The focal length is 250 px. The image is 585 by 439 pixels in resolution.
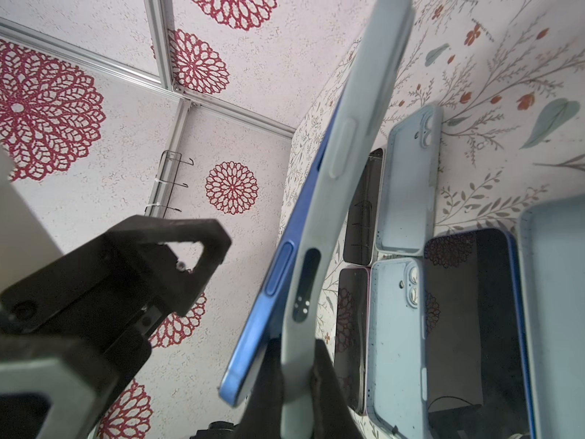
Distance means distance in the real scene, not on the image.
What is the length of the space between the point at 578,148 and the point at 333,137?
17.4 cm

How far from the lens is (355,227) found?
1.140 feet

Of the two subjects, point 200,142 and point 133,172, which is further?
point 200,142

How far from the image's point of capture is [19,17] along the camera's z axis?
25.48 inches

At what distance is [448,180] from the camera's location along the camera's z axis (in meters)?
0.22

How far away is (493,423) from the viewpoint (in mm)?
152

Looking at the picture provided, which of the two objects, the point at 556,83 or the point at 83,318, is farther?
the point at 556,83

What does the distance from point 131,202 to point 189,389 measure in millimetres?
513

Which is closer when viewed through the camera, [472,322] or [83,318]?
[83,318]

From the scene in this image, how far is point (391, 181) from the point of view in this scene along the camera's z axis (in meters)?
0.30

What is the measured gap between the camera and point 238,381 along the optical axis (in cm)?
8.3

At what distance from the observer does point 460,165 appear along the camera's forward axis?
21.5 centimetres

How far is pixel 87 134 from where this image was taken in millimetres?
703

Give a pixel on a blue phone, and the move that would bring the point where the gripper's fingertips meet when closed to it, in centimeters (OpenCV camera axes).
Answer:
[279,273], offset (-0.5, -3.2, -1.6)

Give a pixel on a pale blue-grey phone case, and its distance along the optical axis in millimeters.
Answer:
[351,152], 74 millimeters

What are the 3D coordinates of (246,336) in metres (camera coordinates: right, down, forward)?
(-0.015, 0.036, 0.083)

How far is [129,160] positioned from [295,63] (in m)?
0.54

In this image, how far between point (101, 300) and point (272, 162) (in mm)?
776

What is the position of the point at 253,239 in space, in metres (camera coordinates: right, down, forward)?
(-0.127, 0.059, 0.812)
